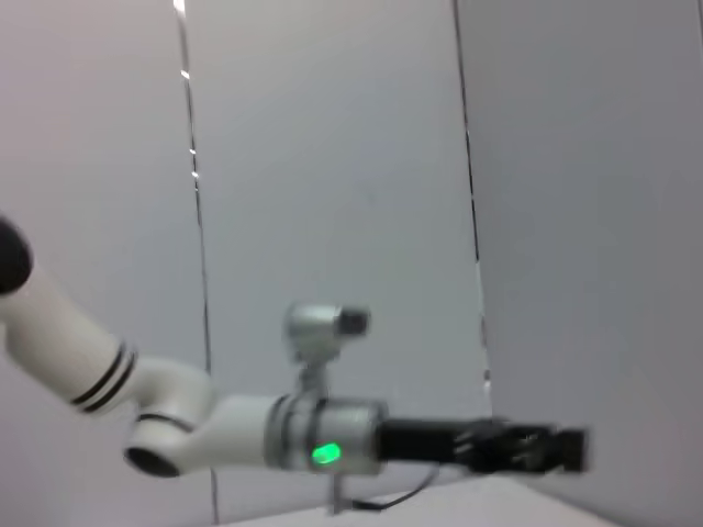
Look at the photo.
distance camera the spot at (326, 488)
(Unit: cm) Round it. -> The estimated depth of the spot at (326, 488) from the camera is 89cm.
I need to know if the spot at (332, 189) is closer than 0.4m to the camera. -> no
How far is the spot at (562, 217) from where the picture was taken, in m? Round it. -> In this image, the depth of the spot at (562, 217) is roughly 0.82m.
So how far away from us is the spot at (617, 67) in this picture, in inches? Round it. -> Along the camera's viewing axis, the spot at (617, 67) is 28in out.
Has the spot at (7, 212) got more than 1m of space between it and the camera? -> no
